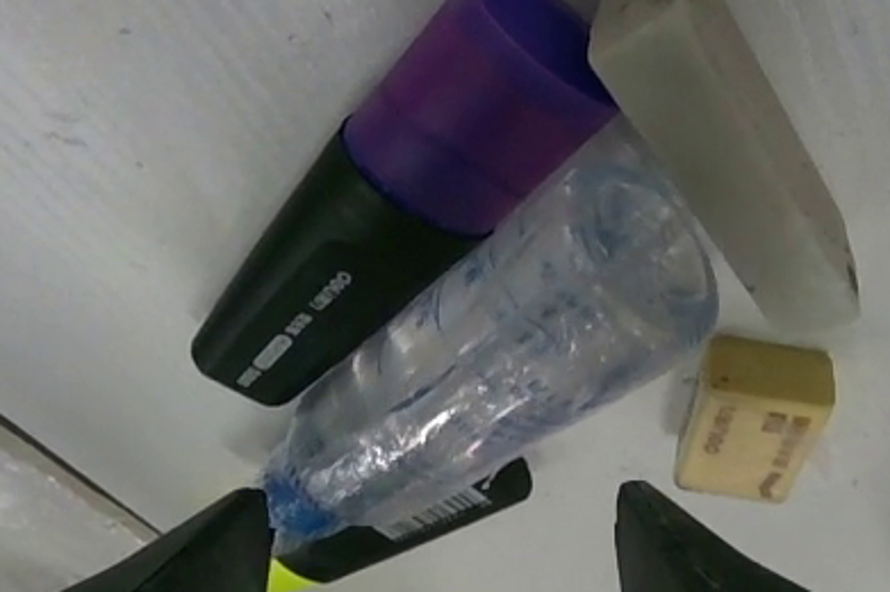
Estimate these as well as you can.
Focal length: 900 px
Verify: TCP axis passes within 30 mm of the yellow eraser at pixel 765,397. no
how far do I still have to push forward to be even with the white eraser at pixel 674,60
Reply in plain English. I'd say 12 mm.
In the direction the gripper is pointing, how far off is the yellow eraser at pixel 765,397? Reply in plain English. 16 mm in the pointing direction.
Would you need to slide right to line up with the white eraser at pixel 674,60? yes
